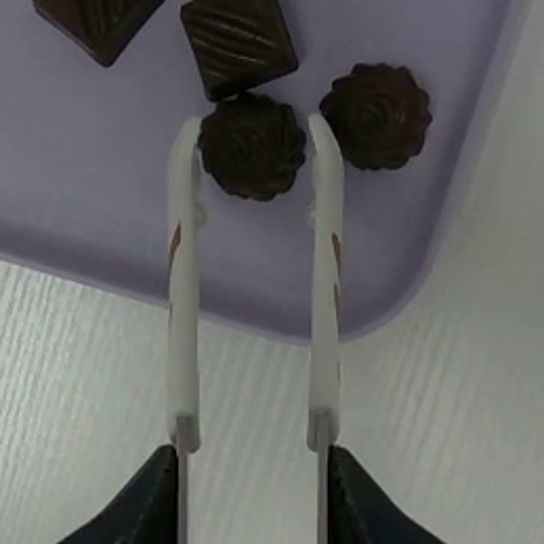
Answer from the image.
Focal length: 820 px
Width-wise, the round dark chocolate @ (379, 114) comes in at 2.5 cm.
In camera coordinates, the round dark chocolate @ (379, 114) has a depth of 21.5 cm.
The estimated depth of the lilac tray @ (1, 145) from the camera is 23.6 cm.
